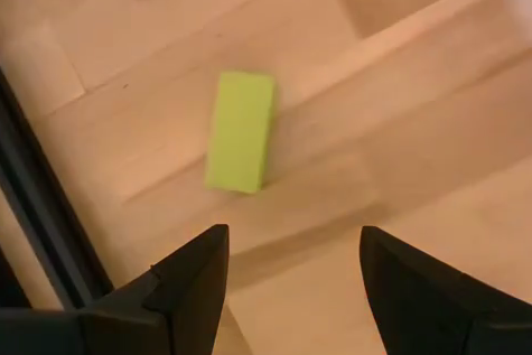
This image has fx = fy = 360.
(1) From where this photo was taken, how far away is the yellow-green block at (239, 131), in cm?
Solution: Approx. 18.8 centimetres
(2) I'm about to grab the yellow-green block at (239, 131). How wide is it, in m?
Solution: Approx. 0.031 metres
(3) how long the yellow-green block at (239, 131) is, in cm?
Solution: Approx. 6.3 centimetres
